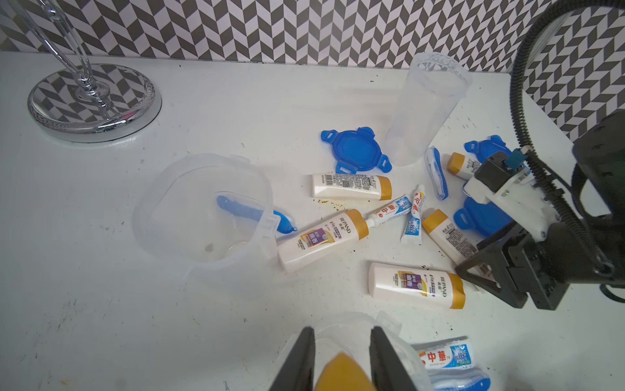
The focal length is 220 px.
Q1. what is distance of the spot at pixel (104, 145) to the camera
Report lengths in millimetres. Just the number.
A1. 313

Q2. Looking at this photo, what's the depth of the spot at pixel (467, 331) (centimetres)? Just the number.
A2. 27.2

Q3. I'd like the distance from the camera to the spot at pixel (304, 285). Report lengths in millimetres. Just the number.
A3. 265

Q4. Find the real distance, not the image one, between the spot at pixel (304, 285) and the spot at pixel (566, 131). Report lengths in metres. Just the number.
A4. 0.787

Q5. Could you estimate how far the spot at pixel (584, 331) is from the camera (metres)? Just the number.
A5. 0.297

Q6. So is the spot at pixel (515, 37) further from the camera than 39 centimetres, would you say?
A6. yes

